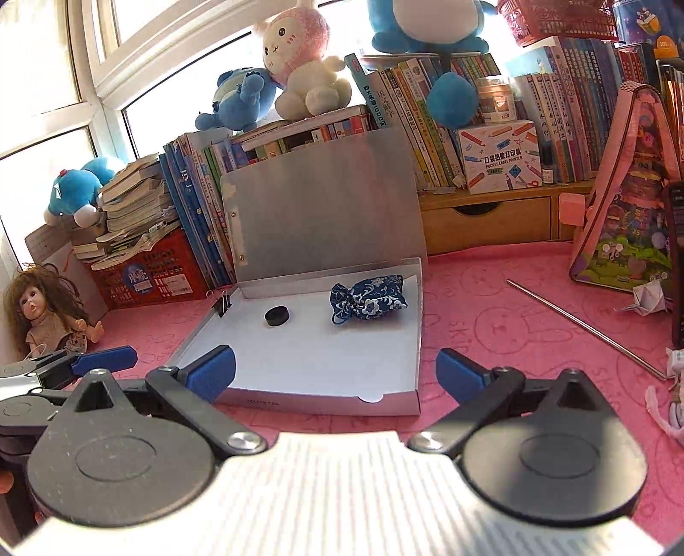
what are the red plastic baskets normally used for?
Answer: They're used for holding and organizing loose items.
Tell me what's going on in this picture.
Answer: A gripper camera looks over a desk with a pink cloth, where an open white box holds a dark patterned fabric item and a small black round object, with books and plush toys behind it.
Can you tell how far the thin metal rod @ (585,326) is from the camera? Measure in meters. Digits only.
Answer: 0.257
The pink rabbit-print tablecloth @ (512,325) — depth? Measure in meters. Digits only.
Answer: 0.307
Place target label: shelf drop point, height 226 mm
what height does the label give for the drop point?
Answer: The label gives a height of 226 mm.
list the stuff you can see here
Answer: There are books, plush toys, a doll, an open white box, a patterned fabric item, a small black round object, a metal rod, a red basket and a pink bag.
